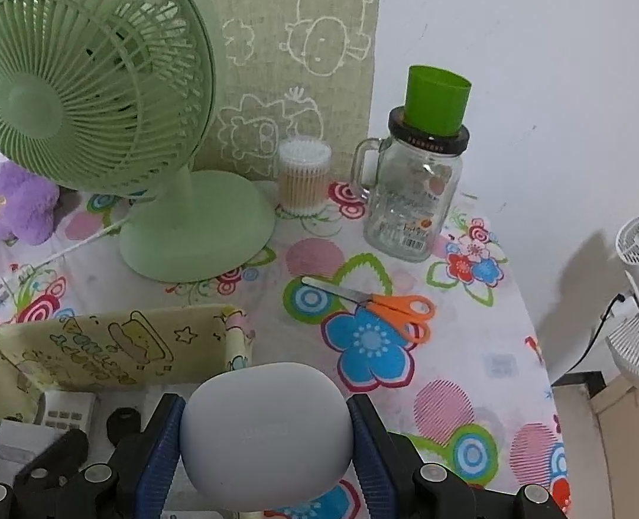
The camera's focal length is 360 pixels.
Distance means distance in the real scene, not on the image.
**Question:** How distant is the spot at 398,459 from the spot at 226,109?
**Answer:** 16.0 inches.

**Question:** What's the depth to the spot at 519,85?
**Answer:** 14.5 inches.

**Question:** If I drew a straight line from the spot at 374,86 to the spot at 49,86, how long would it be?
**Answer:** 13.0 inches.

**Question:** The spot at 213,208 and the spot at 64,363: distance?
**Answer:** 8.7 inches.

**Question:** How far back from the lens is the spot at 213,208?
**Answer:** 14.6 inches.

